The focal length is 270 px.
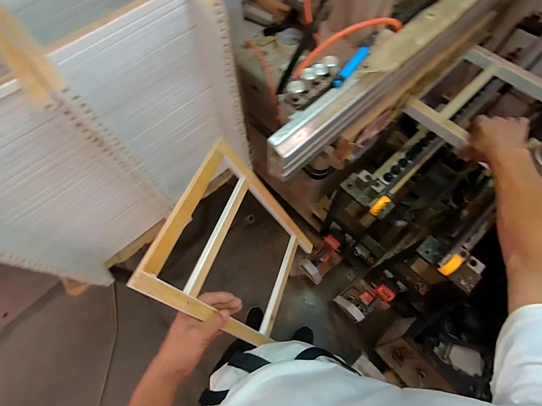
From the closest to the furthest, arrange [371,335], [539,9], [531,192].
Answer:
[531,192]
[539,9]
[371,335]

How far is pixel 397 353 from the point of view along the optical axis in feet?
3.72

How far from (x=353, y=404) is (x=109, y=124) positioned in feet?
1.87

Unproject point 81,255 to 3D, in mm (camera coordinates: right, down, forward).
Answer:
(-479, 133, 692)

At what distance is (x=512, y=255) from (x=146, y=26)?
63.6cm

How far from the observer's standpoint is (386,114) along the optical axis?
0.56 m

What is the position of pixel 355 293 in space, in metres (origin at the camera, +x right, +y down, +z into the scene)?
(0.350, 0.374, 1.131)

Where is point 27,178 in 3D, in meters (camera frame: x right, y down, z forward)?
(-0.451, -0.045, 0.509)

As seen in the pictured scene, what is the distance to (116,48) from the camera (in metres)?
0.43

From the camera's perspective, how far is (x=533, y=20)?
2.977 ft

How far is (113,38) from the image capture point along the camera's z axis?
1.382ft

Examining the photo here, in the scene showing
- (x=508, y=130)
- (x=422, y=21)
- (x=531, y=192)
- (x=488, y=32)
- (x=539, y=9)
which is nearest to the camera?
(x=531, y=192)

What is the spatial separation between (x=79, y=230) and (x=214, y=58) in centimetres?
51.2

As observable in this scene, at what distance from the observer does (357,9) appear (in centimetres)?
37.1

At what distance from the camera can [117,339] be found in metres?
1.48

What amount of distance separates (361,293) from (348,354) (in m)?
0.53

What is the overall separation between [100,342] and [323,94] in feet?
7.00

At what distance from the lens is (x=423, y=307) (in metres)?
1.10

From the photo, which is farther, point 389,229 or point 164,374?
point 389,229

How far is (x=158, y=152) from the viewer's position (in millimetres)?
673

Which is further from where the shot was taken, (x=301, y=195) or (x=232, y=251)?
(x=232, y=251)

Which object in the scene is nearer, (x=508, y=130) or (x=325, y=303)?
(x=508, y=130)

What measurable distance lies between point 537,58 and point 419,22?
978 millimetres
